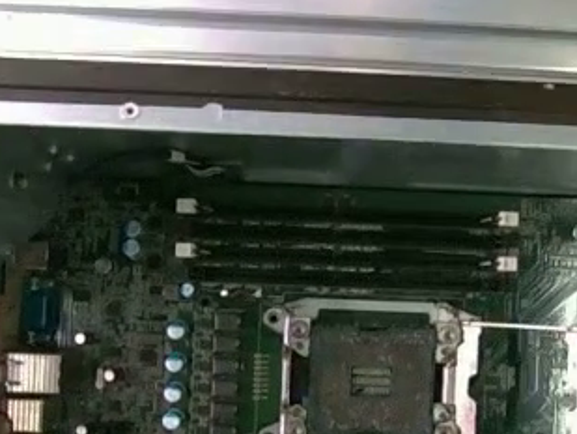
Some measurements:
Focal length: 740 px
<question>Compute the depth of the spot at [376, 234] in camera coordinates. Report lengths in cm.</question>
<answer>35.1 centimetres.</answer>
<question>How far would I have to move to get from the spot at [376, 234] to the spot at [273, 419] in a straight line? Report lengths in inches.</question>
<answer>3.9 inches.</answer>
